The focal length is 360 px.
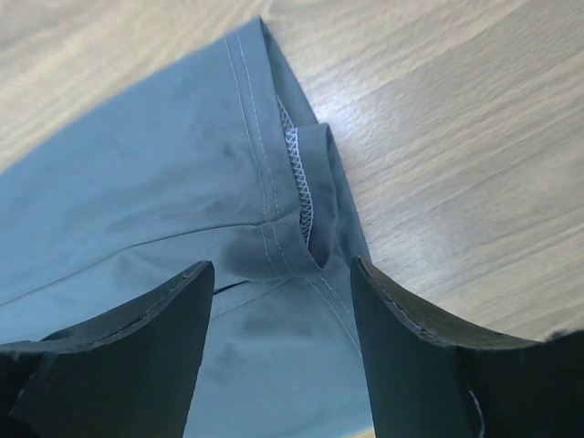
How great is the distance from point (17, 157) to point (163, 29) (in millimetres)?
104

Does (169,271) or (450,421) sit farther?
(169,271)

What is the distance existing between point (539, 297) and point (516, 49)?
12.9 centimetres

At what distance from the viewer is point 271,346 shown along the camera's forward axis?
0.662 feet

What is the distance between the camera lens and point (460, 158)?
183 millimetres

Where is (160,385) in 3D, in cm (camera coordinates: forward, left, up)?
(9.0, 3.4, -4.1)

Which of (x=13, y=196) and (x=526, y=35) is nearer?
(x=526, y=35)

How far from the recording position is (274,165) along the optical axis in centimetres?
18.6

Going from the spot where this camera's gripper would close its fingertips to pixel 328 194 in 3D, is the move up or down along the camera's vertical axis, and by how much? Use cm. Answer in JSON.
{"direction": "up", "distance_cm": 3.3}

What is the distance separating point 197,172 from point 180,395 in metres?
0.116

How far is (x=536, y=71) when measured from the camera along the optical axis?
0.574 ft

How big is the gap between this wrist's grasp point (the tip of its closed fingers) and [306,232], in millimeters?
39

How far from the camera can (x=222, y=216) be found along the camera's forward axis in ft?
0.632

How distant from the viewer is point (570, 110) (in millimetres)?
177

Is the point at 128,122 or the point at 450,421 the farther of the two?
the point at 128,122

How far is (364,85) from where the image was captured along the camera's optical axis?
0.179 m

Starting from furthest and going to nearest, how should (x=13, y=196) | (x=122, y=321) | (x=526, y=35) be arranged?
(x=13, y=196) > (x=526, y=35) > (x=122, y=321)

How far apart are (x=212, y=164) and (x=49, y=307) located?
12.7 cm

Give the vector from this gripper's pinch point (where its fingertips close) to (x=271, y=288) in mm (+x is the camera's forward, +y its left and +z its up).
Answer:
(46, 7, -17)

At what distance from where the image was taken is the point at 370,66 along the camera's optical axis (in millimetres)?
177

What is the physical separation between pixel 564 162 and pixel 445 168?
60 mm

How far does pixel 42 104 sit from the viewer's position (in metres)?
0.186

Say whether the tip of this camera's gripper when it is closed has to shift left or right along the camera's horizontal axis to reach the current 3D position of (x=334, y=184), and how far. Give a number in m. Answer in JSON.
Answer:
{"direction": "right", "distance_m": 0.026}

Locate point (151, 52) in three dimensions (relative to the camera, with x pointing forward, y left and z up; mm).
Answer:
(180, 72, 85)

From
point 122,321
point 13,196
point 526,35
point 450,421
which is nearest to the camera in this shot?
point 450,421

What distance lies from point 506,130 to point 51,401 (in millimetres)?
205

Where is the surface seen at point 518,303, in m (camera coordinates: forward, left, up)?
(0.195, -0.123, -0.045)
